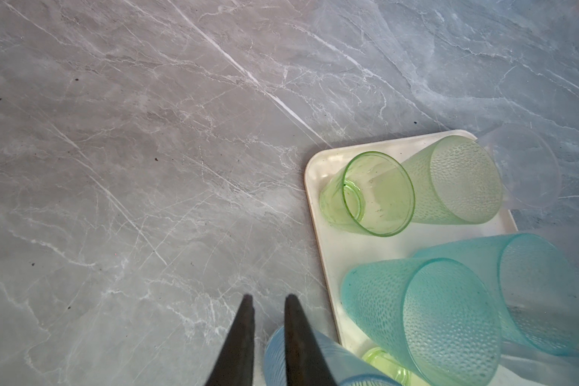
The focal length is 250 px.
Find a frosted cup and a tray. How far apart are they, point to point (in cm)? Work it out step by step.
Frosted cup: pixel (421, 305), depth ~ 17.2 cm
Tray: pixel (348, 250), depth ~ 29.1 cm
Offset across the image ~ 1.3 cm
Depth offset = 29.1 - 17.2 = 11.9 cm
Total distance = sqrt(offset across the image**2 + depth offset**2) = sqrt(1.3**2 + 11.9**2) = 12.0 cm
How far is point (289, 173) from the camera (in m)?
0.307
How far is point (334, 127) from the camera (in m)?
0.335
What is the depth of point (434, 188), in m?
0.219
